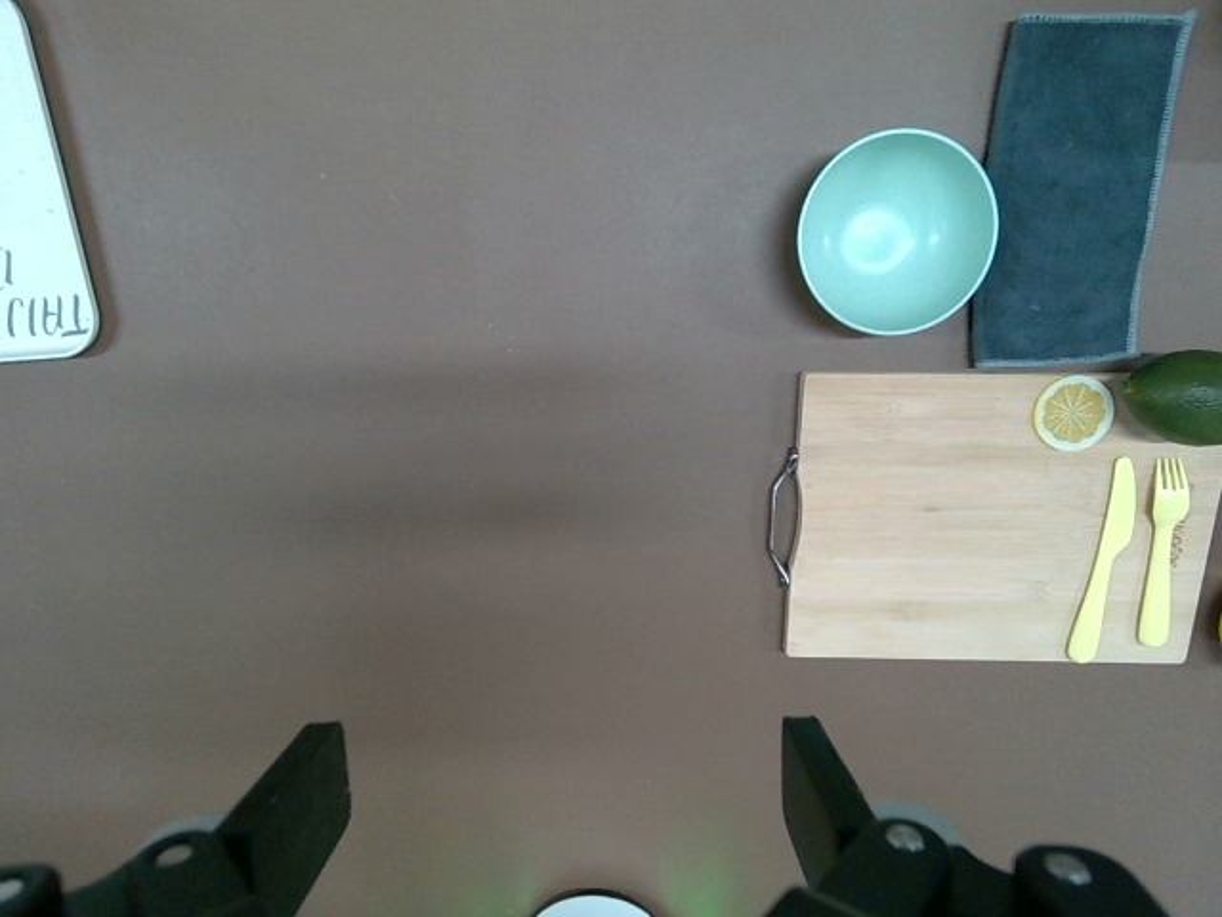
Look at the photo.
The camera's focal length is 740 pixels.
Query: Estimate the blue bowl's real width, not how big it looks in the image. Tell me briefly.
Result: The blue bowl: about 5.1 inches.
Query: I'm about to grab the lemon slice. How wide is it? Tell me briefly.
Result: Maybe 2.4 inches.
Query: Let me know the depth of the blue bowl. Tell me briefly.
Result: 20.8 inches or so.
